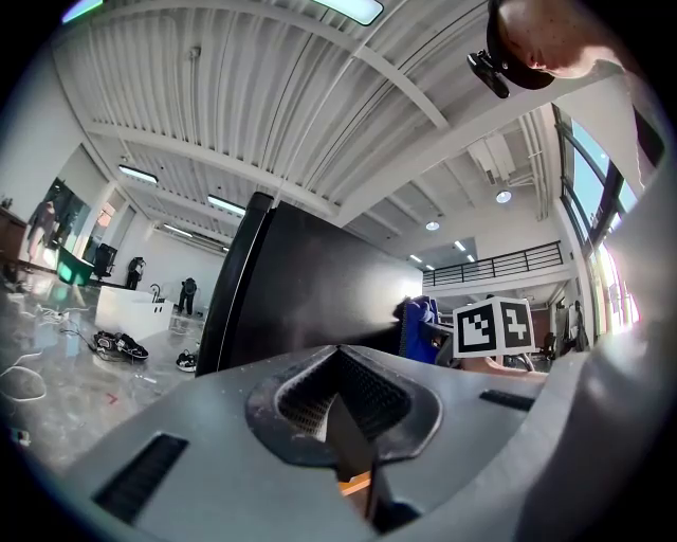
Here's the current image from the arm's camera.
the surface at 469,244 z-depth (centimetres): 430
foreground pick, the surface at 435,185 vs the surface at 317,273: surface at 317,273
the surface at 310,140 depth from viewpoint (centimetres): 162
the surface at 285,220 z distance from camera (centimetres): 22
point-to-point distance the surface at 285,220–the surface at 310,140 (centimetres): 205
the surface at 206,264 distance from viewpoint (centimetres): 412
